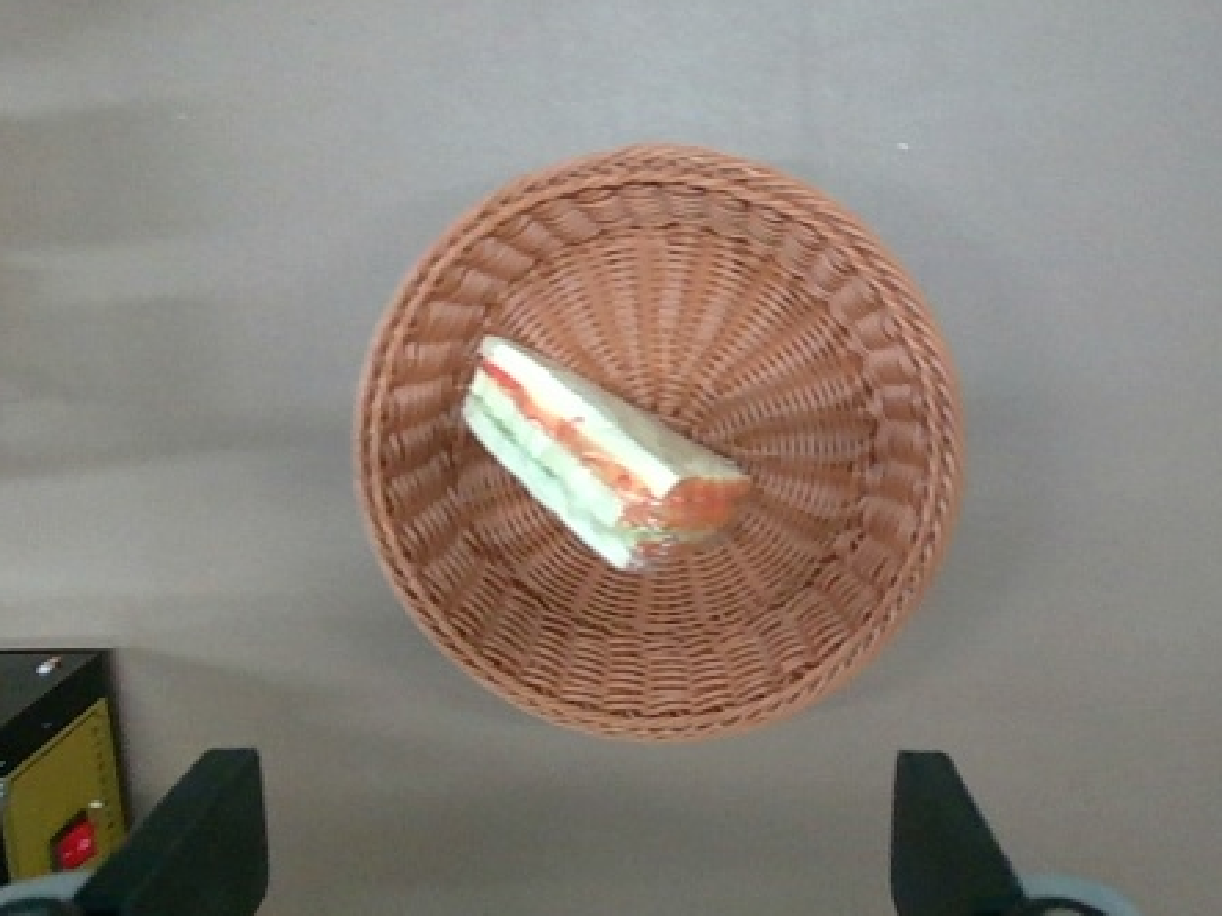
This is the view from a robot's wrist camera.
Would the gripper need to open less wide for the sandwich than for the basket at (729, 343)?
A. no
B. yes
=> B
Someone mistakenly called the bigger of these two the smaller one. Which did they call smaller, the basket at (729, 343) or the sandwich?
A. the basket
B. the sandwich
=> A
